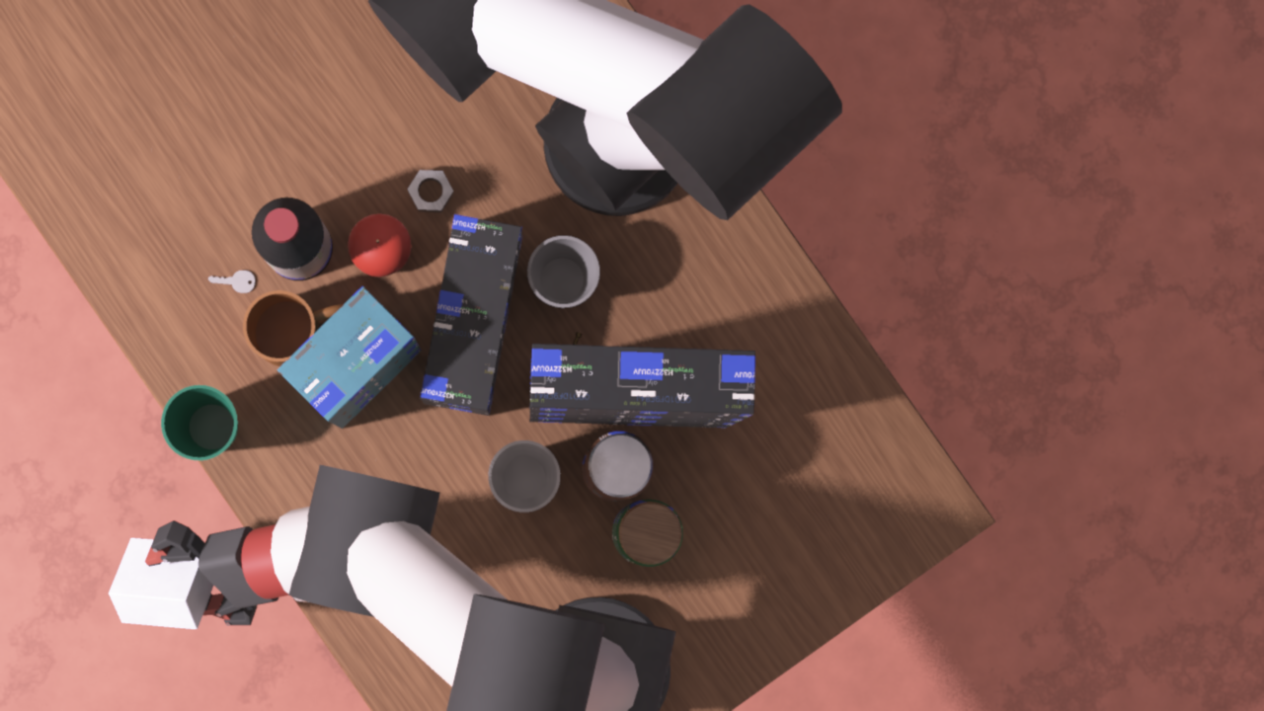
From the lens, the box at pixel (350,358) is about 2.19 m away.
Measured point to point, the cup at pixel (198,423) and the box at pixel (350,358) are 0.24 m apart.
The cup at pixel (198,423) has a depth from the camera of 2.35 m.
The distance between the camera and the bottle at pixel (292,239) comes out to 2.21 m.
The actual distance between the spot at (645,197) and the spot at (1262,530) is close to 1.24 m.
The distance between the lens and the spot at (1262,530) is 3.19 m.
The spot at (645,197) sits 2.35 m from the camera.
The spot at (514,343) appears at a camera distance of 2.37 m.
